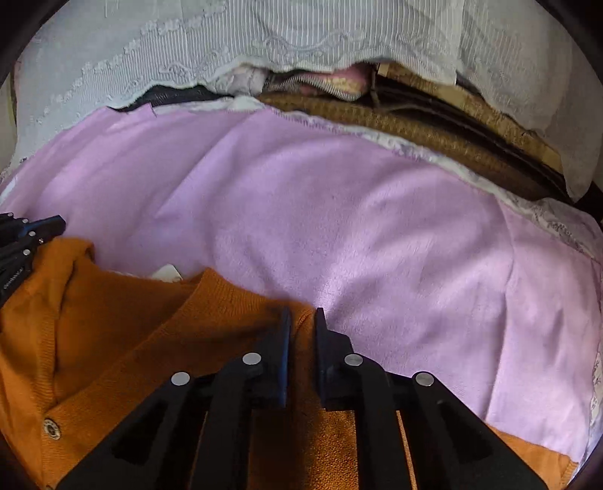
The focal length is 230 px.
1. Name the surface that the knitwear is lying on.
A lavender cloth
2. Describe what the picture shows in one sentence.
Black gripper jaws are at an orange knit garment with a button, which lies on a lavender cloth, with white patterned fabric and brown woven material behind it.
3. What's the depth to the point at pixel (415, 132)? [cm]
Approximately 28 cm.
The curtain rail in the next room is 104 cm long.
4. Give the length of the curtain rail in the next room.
104 cm
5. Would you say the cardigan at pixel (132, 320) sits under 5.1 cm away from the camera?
No.
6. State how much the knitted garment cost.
The photo doesn't show what the garment cost, so I can't tell.
